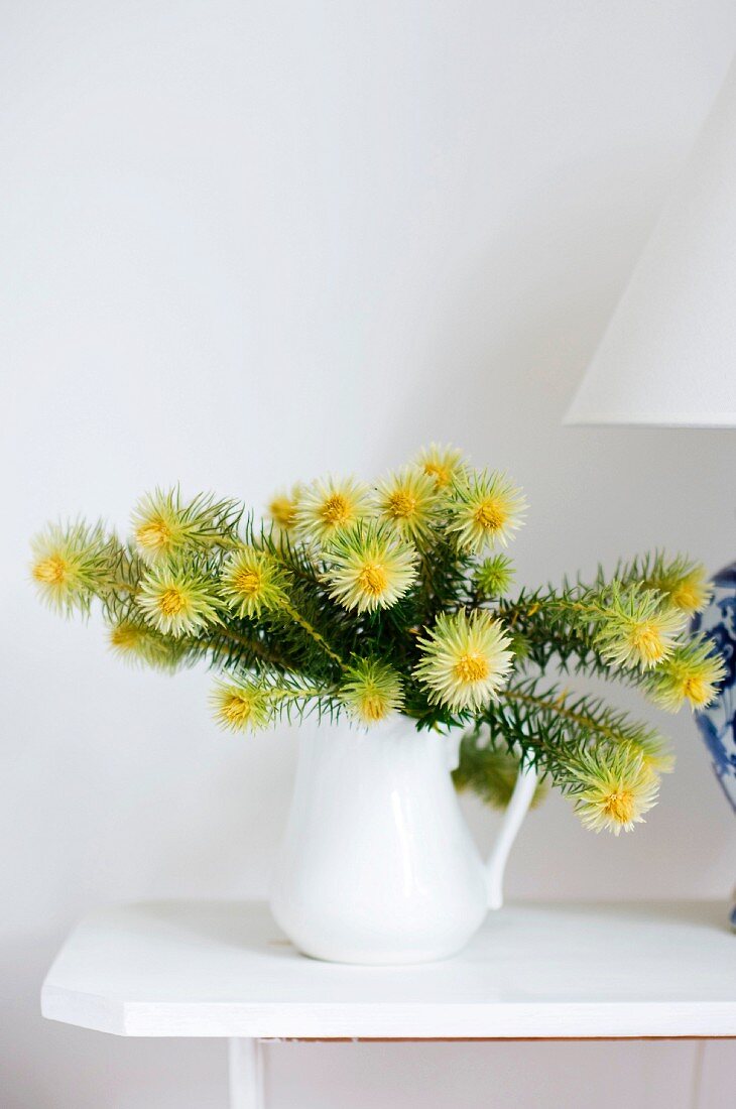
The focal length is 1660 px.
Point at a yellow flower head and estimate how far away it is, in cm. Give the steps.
Pixel: (180, 523)
Endpoints: (133, 528), (238, 518)
Span in the image = sqrt((238 - 133)**2 + (528 - 518)**2) = 105 px
Physical span ~ 7.2 cm
Depth = focal length * physical span / span in the image = 1660 * 7.2 / 105 = 113.8 cm
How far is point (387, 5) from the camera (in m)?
1.498
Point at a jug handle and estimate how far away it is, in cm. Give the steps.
Pixel: (509, 834)
Endpoints: (488, 906), (528, 766)
Span in the image = sqrt((528 - 488)**2 + (906 - 766)**2) = 146 px
Physical span ~ 11.0 cm
Depth = focal length * physical span / span in the image = 1660 * 11.0 / 146 = 125.1 cm
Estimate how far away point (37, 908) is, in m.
1.513
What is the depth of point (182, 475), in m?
1.510
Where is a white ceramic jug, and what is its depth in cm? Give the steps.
Pixel: (383, 849)
Endpoints: (383, 724), (383, 962)
Span in the image = 962 - 724 = 238 px
Physical span ~ 17.0 cm
Depth = focal length * physical span / span in the image = 1660 * 17.0 / 238 = 118.6 cm
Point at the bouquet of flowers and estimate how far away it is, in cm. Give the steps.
Pixel: (403, 622)
Endpoints: (37, 539), (714, 695)
Span in the image = sqrt((714 - 37)**2 + (695 - 539)**2) = 695 px
Physical span ~ 48.6 cm
Depth = focal length * physical span / span in the image = 1660 * 48.6 / 695 = 116.1 cm
